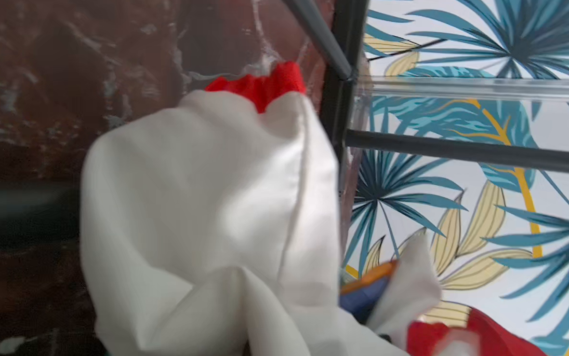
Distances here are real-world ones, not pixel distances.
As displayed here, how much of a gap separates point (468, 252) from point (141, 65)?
76.8cm

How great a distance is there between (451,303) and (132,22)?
0.79 metres

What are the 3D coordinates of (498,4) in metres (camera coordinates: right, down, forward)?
(0.342, -0.262, 0.534)

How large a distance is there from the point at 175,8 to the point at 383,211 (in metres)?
0.72

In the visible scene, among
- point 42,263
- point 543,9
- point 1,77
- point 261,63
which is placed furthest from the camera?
point 543,9

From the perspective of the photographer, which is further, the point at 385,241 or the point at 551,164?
the point at 385,241

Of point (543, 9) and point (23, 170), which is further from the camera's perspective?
point (543, 9)

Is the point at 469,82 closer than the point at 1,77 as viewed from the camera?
No

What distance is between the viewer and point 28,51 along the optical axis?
11.7 centimetres

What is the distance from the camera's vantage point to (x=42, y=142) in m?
0.13

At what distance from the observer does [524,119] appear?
741 millimetres

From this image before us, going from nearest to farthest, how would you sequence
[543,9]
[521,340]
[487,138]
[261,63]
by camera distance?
1. [521,340]
2. [261,63]
3. [543,9]
4. [487,138]

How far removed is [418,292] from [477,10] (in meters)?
0.55

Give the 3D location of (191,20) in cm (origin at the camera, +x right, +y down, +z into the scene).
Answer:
(-5.8, -9.1, 19.5)

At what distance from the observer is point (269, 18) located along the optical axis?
28.3 cm

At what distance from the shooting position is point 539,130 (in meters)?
0.73

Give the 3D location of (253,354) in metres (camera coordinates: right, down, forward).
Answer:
(-0.008, 0.041, 0.082)

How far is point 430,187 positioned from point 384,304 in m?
0.66

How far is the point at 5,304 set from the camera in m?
0.12

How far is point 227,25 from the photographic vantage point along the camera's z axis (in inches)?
9.01

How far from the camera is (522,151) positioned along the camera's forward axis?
14.50 inches

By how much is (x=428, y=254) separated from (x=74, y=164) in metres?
0.19

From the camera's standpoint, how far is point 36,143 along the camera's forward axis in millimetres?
124
